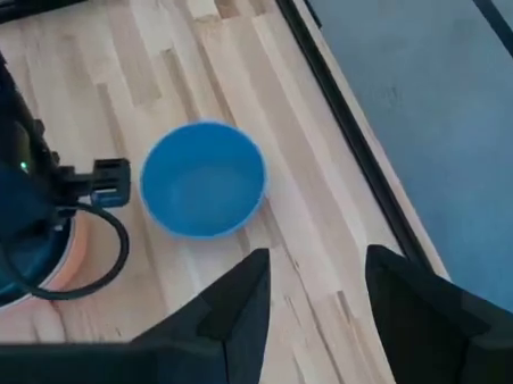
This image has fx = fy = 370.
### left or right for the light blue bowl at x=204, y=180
left

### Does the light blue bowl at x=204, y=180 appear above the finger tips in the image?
yes

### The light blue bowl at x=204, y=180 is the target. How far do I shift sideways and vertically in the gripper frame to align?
left 123mm, down 90mm

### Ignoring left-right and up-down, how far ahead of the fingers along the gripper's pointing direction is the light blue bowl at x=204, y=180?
390mm

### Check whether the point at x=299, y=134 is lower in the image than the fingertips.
no

